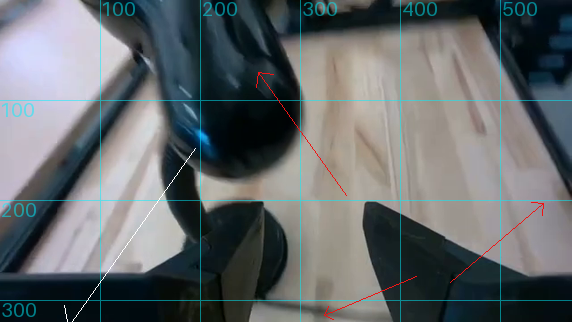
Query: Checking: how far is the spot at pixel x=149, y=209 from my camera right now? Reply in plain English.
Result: The range from the camera to the spot at pixel x=149, y=209 is 44.4 cm.
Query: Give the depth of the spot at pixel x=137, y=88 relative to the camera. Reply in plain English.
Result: The depth at the spot at pixel x=137, y=88 is 66.7 cm.
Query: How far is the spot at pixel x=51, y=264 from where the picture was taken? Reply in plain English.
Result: The distance between the camera and the spot at pixel x=51, y=264 comes out to 41.2 cm.
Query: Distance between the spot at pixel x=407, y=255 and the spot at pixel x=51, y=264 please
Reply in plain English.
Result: The spot at pixel x=407, y=255 and the spot at pixel x=51, y=264 are 51.8 cm apart.
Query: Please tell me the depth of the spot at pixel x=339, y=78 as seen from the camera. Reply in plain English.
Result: The spot at pixel x=339, y=78 sits 56.7 cm from the camera.
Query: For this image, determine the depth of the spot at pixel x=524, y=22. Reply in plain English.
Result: Relative to the camera, the spot at pixel x=524, y=22 sits at a depth of 57.5 cm.
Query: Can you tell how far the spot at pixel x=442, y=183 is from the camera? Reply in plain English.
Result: The camera is separated from the spot at pixel x=442, y=183 by 39.0 cm.
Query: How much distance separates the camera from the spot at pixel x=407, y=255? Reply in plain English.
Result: Along the camera's viewing axis, the spot at pixel x=407, y=255 is 7.3 cm out.
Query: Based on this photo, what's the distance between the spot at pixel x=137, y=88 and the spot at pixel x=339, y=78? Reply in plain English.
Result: The direct distance between the spot at pixel x=137, y=88 and the spot at pixel x=339, y=78 works out to 46.2 cm.
